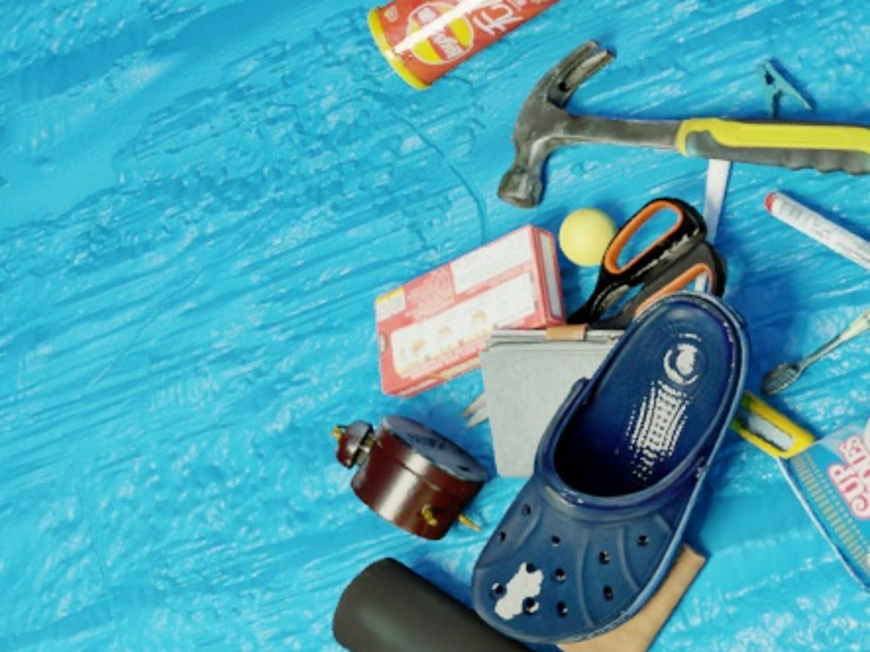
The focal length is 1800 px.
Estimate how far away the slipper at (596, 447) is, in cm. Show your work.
Edges: (714, 297), (531, 643)
True size parallel to the image plane ≈ 24.0 cm
Size in the image = sqrt((714 - 531)^2 + (643 - 297)^2) = 391 px
Distance = focal length * true size / size in the image = 1800 * 24.0 / 391 = 110.5 cm
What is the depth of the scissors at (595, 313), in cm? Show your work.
Edges: (462, 411), (724, 270)
True size parallel to the image plane ≈ 20.4 cm
Size in the image = sqrt((724 - 462)^2 + (411 - 270)^2) = 298 px
Distance = focal length * true size / size in the image = 1800 * 20.4 / 298 = 123.2 cm
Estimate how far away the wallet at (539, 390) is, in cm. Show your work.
Edges: (600, 329), (503, 478)
True size parallel to the image plane ≈ 11.8 cm
Size in the image = sqrt((600 - 503)^2 + (478 - 329)^2) = 178 px
Distance = focal length * true size / size in the image = 1800 * 11.8 / 178 = 119.3 cm
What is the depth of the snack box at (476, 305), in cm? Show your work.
Edges: (379, 355), (559, 268)
True size parallel to the image plane ≈ 14.0 cm
Size in the image = sqrt((559 - 379)^2 + (355 - 268)^2) = 200 px
Distance = focal length * true size / size in the image = 1800 * 14.0 / 200 = 126.0 cm
